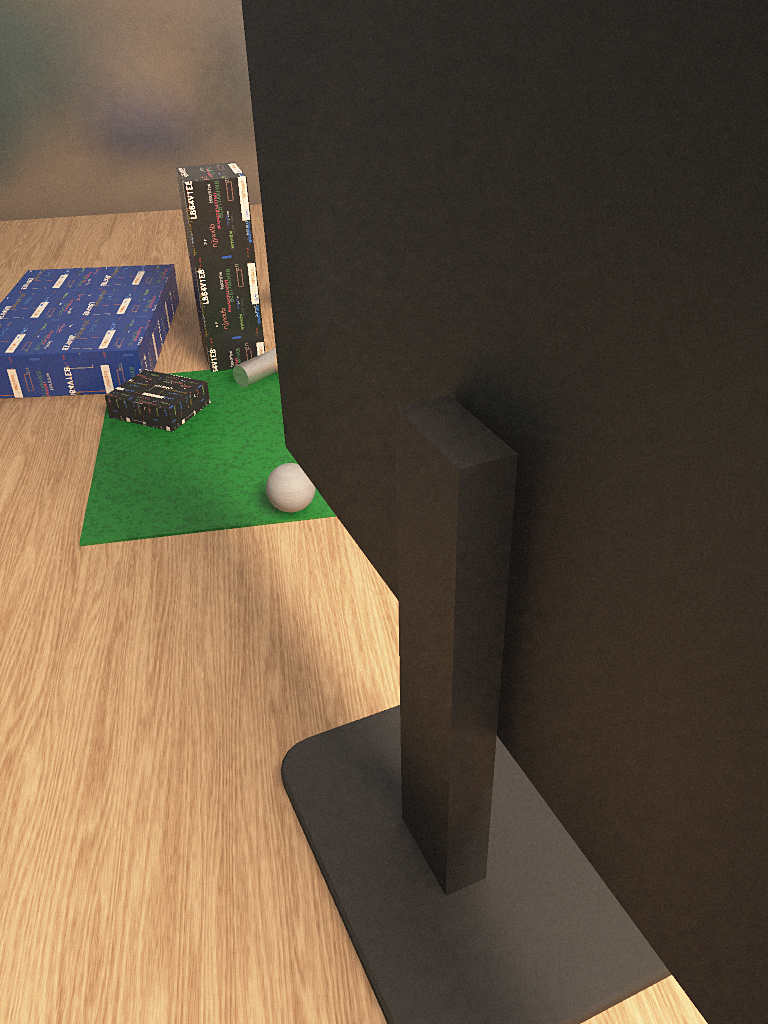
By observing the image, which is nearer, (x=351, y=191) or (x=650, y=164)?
(x=650, y=164)

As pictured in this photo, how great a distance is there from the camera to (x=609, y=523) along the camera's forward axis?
0.283 meters

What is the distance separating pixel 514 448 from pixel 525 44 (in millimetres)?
135

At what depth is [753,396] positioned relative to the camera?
0.212 meters

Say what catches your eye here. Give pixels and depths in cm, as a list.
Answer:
- ball (289, 488): 76.0 cm

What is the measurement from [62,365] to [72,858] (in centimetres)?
62.4

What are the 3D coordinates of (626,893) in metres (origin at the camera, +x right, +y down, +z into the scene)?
(0.094, 0.148, 0.336)

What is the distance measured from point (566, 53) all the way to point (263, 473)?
2.073 feet

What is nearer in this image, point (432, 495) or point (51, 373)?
point (432, 495)

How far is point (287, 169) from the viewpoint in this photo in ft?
1.597

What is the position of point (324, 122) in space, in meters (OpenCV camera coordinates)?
(-0.029, -0.189, 0.420)

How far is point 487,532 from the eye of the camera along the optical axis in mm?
339

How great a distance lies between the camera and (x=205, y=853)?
1.654 feet

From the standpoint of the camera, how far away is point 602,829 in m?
0.341

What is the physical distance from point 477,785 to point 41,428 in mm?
698

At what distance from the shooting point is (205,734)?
578 millimetres

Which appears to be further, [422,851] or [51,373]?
[51,373]

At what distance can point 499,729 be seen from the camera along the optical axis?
0.410 m
